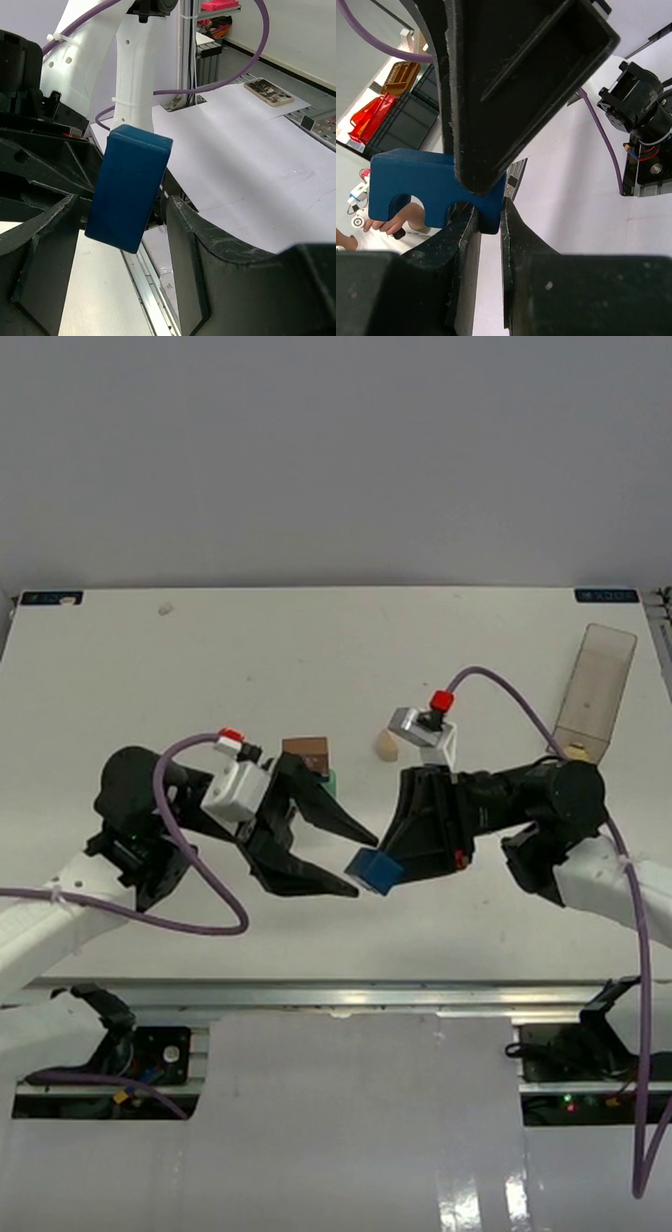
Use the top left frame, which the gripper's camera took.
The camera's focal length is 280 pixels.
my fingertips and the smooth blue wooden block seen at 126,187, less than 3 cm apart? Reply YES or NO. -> YES.
